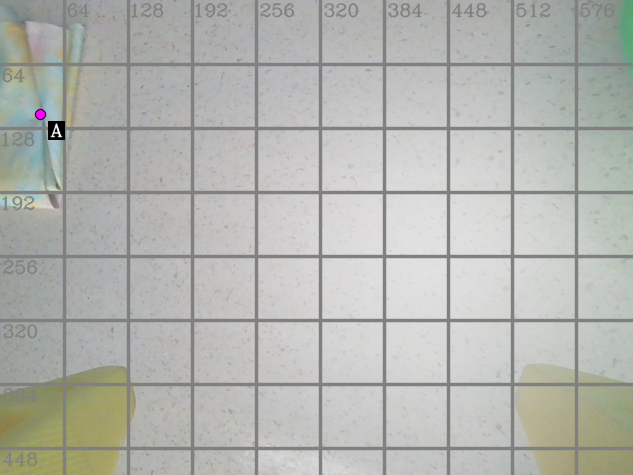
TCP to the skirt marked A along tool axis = 30.8 cm
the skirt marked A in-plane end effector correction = 26.6 cm left, then 2.0 cm up
